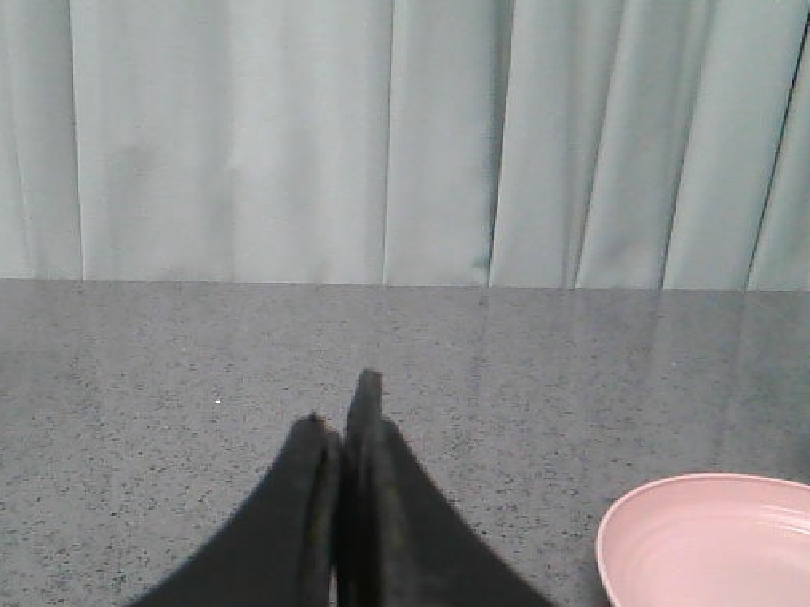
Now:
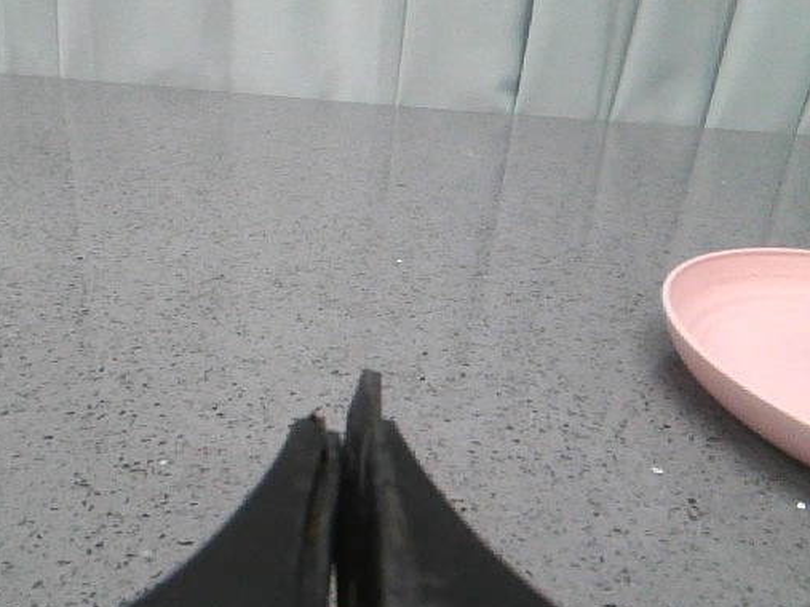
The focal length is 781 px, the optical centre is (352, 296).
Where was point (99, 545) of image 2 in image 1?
out of view
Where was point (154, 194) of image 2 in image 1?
[172, 422]
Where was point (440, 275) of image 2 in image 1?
hidden
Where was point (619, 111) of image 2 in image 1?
[583, 279]
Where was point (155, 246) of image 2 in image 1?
[176, 489]
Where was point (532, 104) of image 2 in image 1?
[505, 277]
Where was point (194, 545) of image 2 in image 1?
out of view
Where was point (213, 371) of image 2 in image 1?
out of view
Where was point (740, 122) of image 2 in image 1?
[695, 281]
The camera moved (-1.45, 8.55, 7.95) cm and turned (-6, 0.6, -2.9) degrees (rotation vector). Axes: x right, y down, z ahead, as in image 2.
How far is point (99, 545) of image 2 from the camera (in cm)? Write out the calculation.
Match in image 1: out of view, so can't triangulate
Depth ~ 21.1 cm
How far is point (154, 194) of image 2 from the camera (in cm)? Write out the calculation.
Match in image 1: (172, 422)
Lens distortion: small
Corrected for the turn = (172, 422) rotated by (6, -0.6, 2.9) degrees = (161, 330)
Shift in y = 330 - 194 = 136 px
Pixels from centre = 330 - 296 = 34 px
Depth = (focal length * move down - pixels from centre * move ahead) / shift = (781 * 8.55 - 34 * 7.95) / 136 = (6677.55 - 270.3) / 136 = 6407.25 / 136 = 47.1 cm
